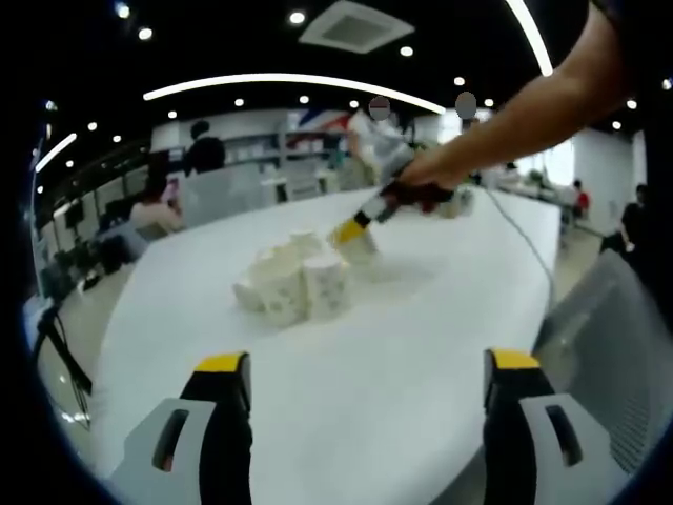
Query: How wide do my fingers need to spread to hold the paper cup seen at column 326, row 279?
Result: 0.057 meters
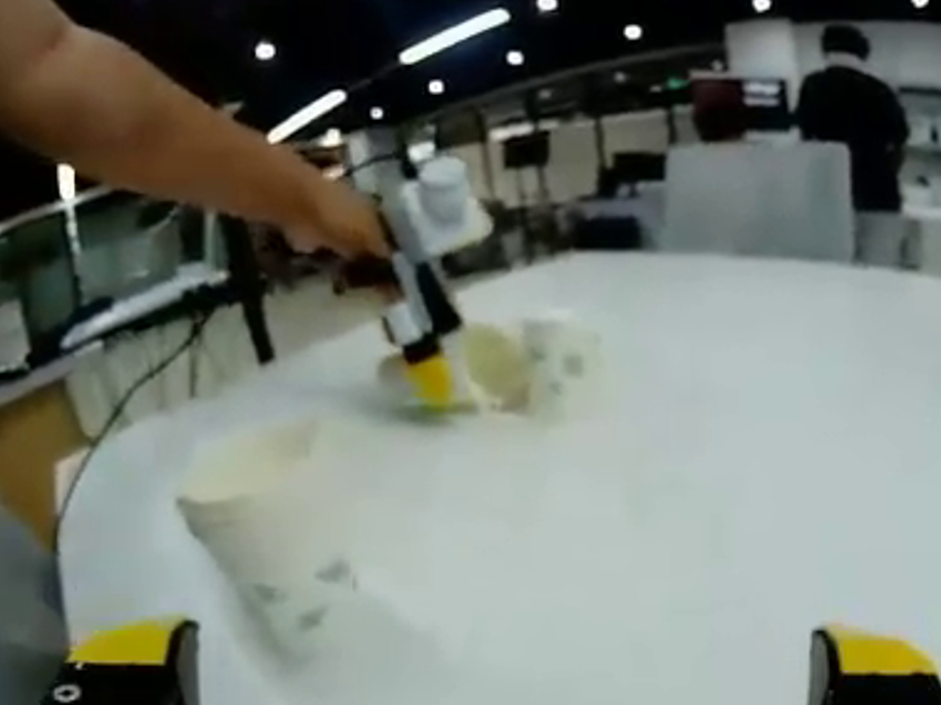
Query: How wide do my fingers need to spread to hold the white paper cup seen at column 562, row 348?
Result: 0.058 meters
